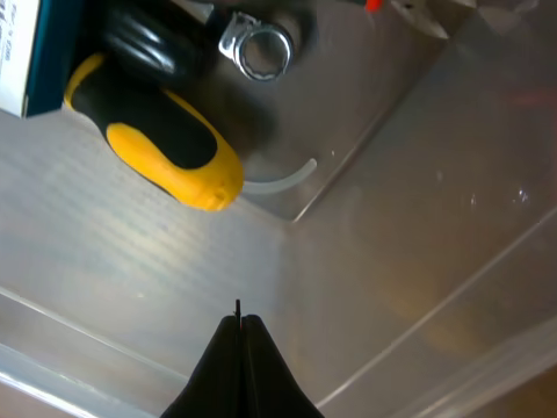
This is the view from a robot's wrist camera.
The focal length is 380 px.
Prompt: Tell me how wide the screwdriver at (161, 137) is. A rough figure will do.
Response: 3 cm

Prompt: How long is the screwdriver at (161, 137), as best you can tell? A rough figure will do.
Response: 7 cm

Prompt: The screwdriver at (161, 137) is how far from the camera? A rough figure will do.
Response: 13 cm

